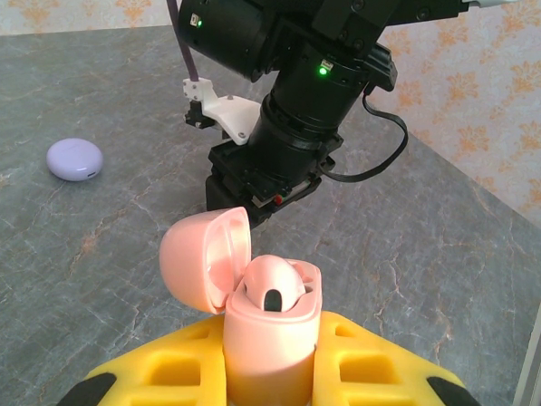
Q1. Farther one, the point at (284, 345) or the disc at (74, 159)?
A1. The disc at (74, 159)

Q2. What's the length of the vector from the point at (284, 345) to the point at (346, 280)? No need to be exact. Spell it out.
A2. Three hundred nineteen millimetres

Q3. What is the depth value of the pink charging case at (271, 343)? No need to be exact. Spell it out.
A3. Sixty-six millimetres

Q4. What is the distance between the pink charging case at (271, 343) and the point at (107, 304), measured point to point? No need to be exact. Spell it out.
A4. Two hundred fifty-one millimetres

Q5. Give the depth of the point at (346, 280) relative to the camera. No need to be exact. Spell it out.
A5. Three hundred seventy-one millimetres

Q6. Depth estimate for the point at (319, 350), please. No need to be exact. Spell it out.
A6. Seventy-one millimetres

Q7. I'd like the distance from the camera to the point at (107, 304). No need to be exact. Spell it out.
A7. Two hundred seventy-five millimetres

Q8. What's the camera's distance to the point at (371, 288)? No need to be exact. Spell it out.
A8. Three hundred seventy-five millimetres

